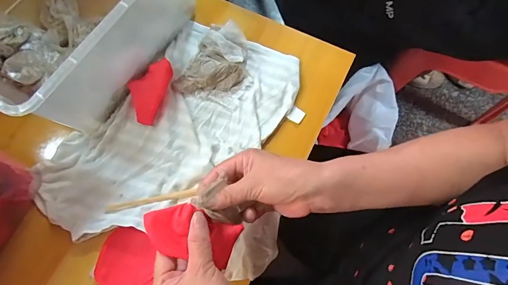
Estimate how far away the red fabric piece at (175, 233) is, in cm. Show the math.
Edges: (143, 215), (231, 252)
Real size: about 9.5 cm
Size in the image = sqrt((231 - 143)^2 + (252 - 215)^2) = 95 px
Focal length: about 320 px
Distance = focal length * real size / size in the image = 320 * 9.5 / 95 = 32.0 cm
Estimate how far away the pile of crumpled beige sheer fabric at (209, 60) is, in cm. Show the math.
Edges: (236, 24), (182, 94)
Real size: about 12.3 cm
Size in the image = sqrt((236 - 182)^2 + (94 - 24)^2) = 88 px
Distance = focal length * real size / size in the image = 320 * 12.3 / 88 = 44.7 cm
